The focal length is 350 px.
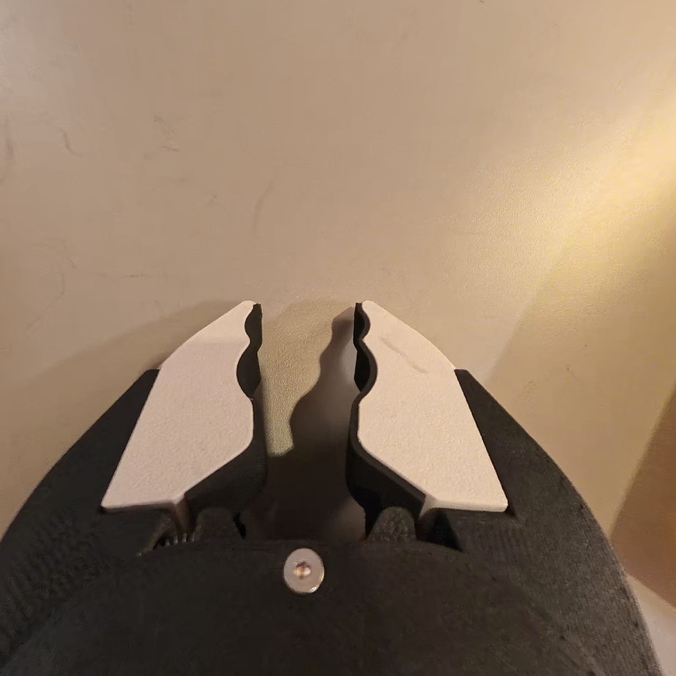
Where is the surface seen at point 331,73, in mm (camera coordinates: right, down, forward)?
(-4, -131, 169)

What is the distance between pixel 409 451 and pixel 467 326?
0.10m

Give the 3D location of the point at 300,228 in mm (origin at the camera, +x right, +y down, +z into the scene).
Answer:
(-18, -49, 154)

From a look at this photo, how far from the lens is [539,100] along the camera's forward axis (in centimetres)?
18.3

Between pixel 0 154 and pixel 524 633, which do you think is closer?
pixel 524 633

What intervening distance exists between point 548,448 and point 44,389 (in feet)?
0.67

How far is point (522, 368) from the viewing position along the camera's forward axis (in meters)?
0.16

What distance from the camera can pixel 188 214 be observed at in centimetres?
14.8

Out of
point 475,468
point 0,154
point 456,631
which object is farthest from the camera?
point 0,154

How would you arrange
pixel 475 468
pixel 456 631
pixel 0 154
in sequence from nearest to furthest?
1. pixel 456 631
2. pixel 475 468
3. pixel 0 154

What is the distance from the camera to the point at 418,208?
16.4 cm

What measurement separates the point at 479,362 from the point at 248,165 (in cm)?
13.5

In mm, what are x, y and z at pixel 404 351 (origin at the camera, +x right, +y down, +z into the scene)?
(18, 4, 102)

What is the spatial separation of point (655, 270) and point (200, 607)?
0.22 meters

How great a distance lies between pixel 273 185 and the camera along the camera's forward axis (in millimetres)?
155

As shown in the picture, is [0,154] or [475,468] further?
[0,154]

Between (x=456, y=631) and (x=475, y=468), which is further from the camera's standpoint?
(x=475, y=468)

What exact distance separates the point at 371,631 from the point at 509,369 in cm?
13.3

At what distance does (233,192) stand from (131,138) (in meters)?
0.05

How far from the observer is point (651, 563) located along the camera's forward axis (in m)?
0.15

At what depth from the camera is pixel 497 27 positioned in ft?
0.61

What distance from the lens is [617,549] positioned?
0.496 ft

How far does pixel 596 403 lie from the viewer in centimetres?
16.0
